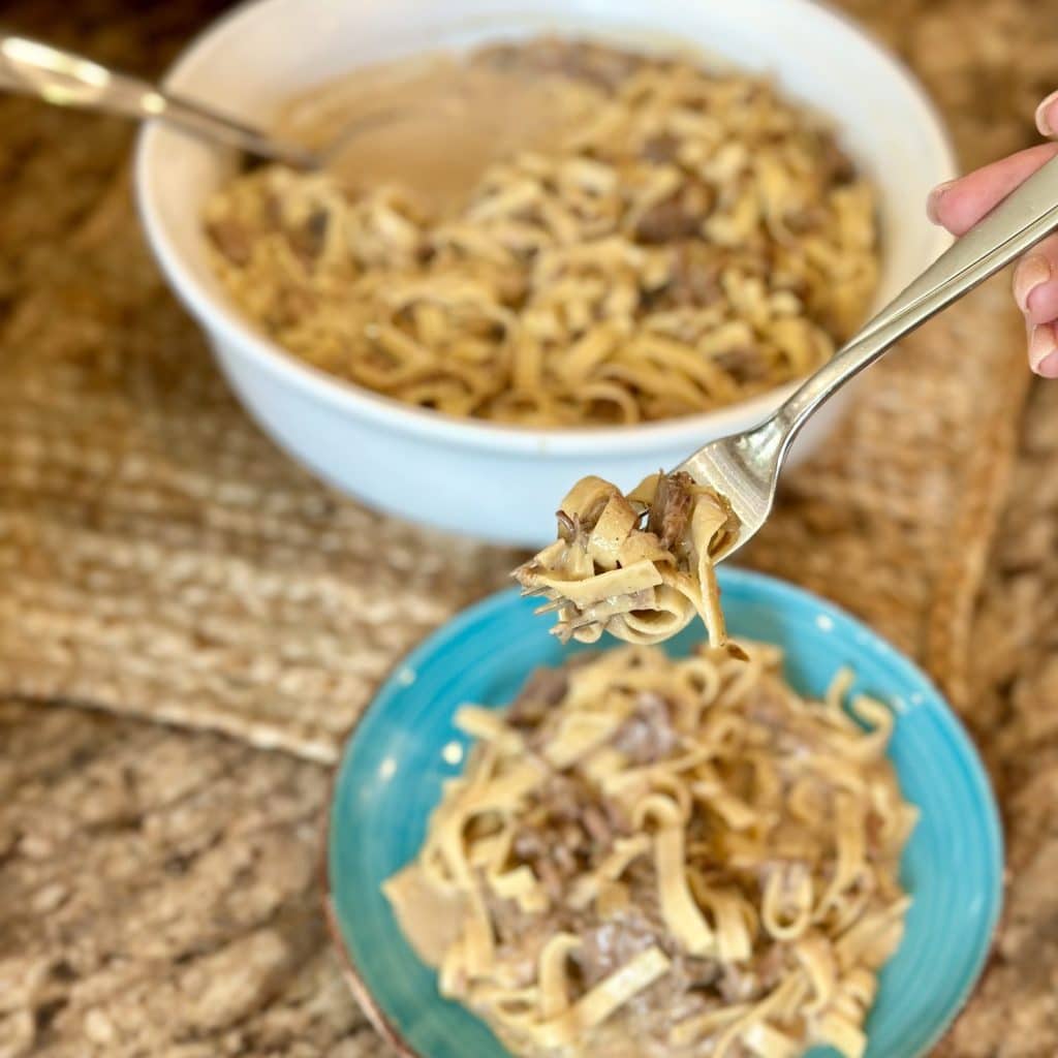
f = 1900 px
Give an estimate of the overall length of the piece of beef at (671, 508). I need it in millimeters. Tell me briefly. I'd put the piece of beef at (671, 508) at 20 millimetres.
For my depth test, please say which of the piece of beef at (671, 508) and the noodles in bowl at (570, 251) is the farther object. Tell me briefly. I'd go with the noodles in bowl.
I'd like the real length of the noodles in bowl at (570, 251), please. I need it in millimeters. Tell me briefly. 229 millimetres, roughly.
Set the gripper width for the noodles on fork at (634, 561): how wide is it (millimeters)? Tell me briefly. Roughly 45 millimetres.
gripper aperture needed for the piece of beef at (671, 508) (millimeters)? Tell me briefly. That'd be about 10 millimetres.
